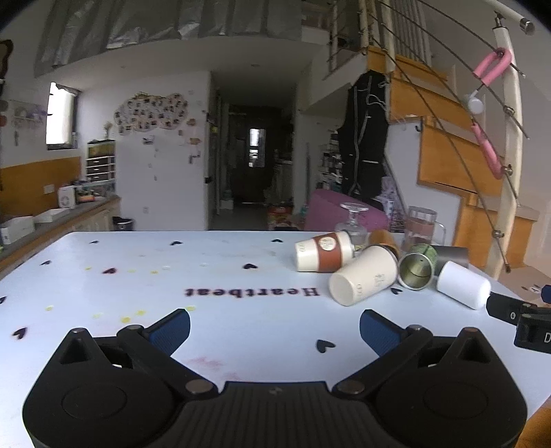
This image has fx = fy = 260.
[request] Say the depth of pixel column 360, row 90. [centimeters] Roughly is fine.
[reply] About 109cm from the camera.
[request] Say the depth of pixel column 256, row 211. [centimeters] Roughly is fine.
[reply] About 416cm from the camera.
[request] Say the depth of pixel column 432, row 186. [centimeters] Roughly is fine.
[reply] About 74cm from the camera.
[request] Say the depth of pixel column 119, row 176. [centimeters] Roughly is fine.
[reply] About 256cm from the camera.
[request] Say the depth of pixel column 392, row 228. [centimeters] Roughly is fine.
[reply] About 104cm from the camera.
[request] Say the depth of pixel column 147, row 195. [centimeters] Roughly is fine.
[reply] About 270cm from the camera.
